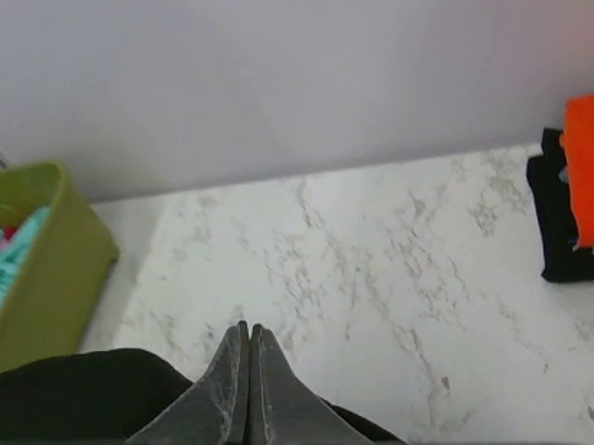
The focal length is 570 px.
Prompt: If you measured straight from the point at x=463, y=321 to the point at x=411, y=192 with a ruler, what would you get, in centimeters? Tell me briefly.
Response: distance from the point at x=463, y=321 to the point at x=411, y=192 is roughly 20.2 centimeters

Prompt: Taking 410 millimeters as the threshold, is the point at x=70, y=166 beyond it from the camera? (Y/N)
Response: Y

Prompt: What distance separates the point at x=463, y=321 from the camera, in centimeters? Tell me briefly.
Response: The point at x=463, y=321 lies at roughly 60.4 centimeters from the camera.

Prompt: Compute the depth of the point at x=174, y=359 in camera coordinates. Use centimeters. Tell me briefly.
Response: From the viewpoint of this photo, the point at x=174, y=359 is 71.1 centimeters away.

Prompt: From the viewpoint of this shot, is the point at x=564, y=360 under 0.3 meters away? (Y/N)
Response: N

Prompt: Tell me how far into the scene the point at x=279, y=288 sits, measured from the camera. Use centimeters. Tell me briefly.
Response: The point at x=279, y=288 sits 72.2 centimeters from the camera.

